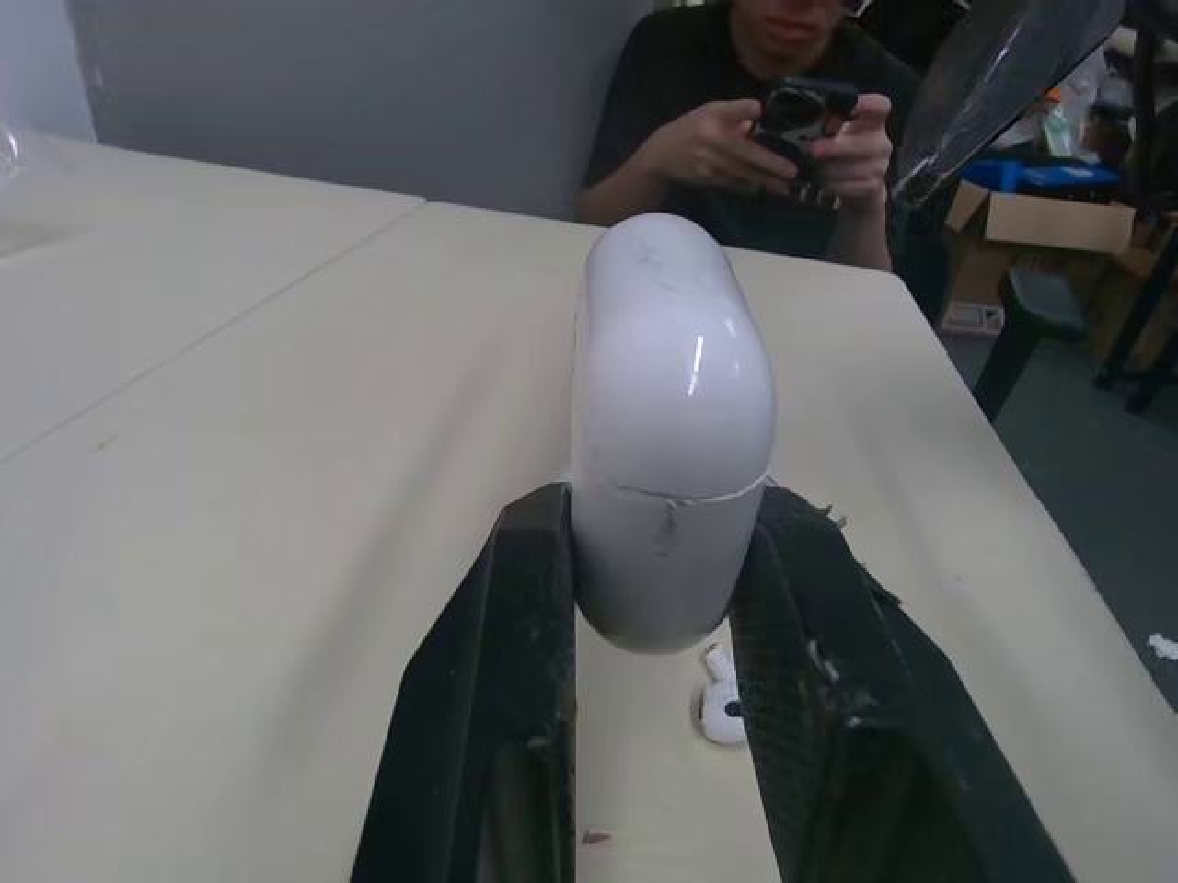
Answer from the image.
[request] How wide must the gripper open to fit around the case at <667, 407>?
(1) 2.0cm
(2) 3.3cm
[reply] (1)
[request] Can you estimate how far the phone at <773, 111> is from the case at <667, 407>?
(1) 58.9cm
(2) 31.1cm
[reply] (1)
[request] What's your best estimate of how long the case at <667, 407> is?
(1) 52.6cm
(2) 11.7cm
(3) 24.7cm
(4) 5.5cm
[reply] (4)
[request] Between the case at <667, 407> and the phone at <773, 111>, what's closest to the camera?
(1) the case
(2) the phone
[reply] (1)
